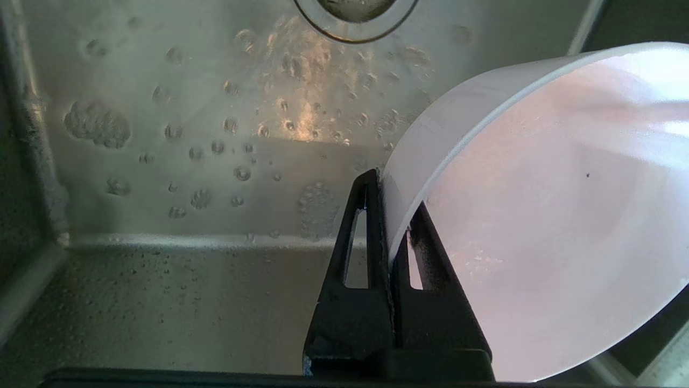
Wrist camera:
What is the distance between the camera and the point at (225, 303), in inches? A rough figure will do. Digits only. 12
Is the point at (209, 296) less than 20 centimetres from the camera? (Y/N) N
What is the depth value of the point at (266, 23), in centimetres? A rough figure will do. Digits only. 27
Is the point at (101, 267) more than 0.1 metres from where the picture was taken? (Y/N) Y
